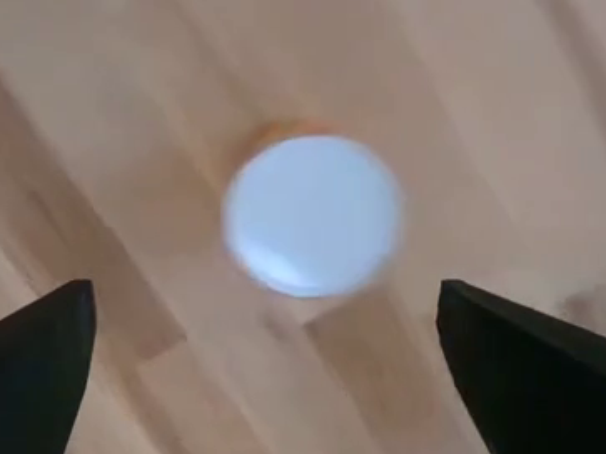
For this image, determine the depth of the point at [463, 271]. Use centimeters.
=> I'd say 23.1 centimeters.
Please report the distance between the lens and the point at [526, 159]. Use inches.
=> About 8.7 inches.
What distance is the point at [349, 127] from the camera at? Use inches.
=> It's 8.3 inches away.
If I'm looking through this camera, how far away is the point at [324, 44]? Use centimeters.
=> Roughly 20.0 centimeters.
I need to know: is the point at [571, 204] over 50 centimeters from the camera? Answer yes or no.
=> No
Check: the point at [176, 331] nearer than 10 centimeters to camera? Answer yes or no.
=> No
